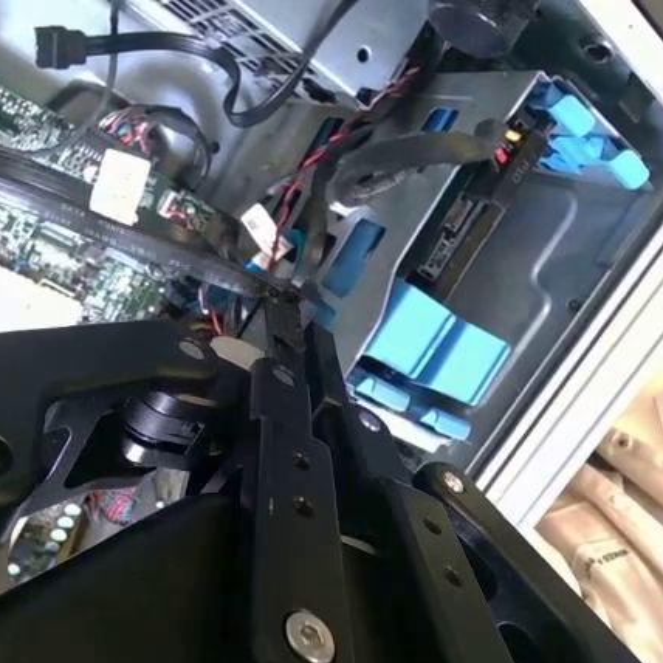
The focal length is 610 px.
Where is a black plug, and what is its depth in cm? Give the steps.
Pixel: (59, 45)
Edges: (36, 48), (85, 48)
Size in pixels = 85 − 36 = 49 px
True size ≈ 1.8 cm
Distance = focal length × true size ÷ size in pixels = 610 × 1.8 ÷ 49 = 22.4 cm
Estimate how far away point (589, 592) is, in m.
0.605
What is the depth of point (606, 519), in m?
0.665
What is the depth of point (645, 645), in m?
0.568
